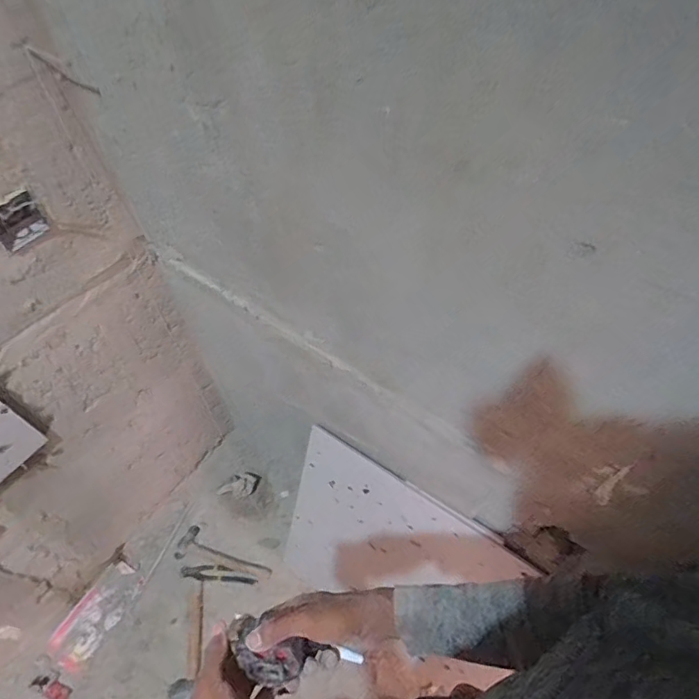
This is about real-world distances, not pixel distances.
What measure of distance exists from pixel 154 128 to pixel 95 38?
113 millimetres

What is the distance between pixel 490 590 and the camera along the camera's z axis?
48.3cm

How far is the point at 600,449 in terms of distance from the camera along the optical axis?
565mm

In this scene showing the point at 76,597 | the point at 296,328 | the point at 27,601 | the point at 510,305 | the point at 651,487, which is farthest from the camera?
the point at 76,597

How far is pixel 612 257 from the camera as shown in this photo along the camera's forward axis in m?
0.387

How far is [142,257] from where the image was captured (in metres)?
0.962

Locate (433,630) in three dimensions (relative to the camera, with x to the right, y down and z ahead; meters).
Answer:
(0.081, 0.272, 0.475)

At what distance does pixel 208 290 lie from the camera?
938 millimetres

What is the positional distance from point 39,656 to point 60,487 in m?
0.551

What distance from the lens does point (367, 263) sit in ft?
1.957

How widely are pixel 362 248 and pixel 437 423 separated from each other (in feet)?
1.048

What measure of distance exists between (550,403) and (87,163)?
76.3cm

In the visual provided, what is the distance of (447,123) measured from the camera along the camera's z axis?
0.395 m

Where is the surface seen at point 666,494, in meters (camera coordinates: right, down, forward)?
(0.358, 0.163, 0.554)

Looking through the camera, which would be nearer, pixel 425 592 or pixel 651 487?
pixel 425 592

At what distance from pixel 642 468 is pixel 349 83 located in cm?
50.3

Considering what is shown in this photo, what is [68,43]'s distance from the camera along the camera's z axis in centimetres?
64.7

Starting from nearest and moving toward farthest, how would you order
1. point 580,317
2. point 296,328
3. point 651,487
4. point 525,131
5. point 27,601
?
point 525,131
point 580,317
point 651,487
point 296,328
point 27,601

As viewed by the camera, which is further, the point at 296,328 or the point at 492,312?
the point at 296,328

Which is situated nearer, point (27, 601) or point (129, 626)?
point (27, 601)

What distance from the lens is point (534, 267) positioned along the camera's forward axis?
45.2 cm

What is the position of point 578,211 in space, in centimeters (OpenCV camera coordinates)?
(17.8, -10.7, 38.2)

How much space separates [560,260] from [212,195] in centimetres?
48.1
